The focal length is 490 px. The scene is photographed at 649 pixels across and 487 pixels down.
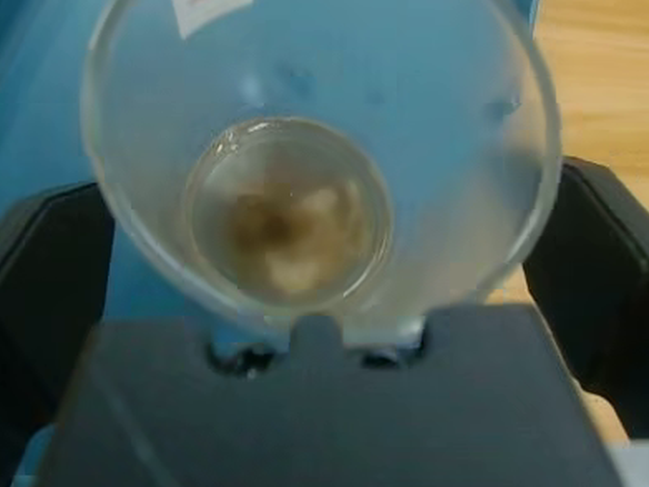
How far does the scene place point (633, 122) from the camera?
7.37 inches

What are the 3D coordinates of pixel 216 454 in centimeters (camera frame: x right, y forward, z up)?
(-1.0, 4.5, -1.9)

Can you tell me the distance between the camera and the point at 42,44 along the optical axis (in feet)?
0.491

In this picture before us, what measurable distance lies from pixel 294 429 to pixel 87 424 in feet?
0.066

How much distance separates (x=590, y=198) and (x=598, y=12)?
15.1 centimetres

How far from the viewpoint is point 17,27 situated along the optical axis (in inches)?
5.79

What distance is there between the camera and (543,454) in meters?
0.046

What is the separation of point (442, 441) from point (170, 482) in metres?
0.025

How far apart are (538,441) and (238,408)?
0.028 metres

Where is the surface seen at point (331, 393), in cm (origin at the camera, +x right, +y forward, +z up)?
(0.1, 5.0, -1.5)

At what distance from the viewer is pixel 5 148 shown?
0.141m

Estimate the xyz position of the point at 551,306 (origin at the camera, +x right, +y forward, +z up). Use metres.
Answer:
(0.044, 0.099, -0.012)

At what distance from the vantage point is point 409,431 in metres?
0.047

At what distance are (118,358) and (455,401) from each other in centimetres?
3.6

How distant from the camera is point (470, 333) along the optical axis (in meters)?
0.057

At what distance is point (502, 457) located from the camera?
46 millimetres

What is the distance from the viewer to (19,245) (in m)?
0.080
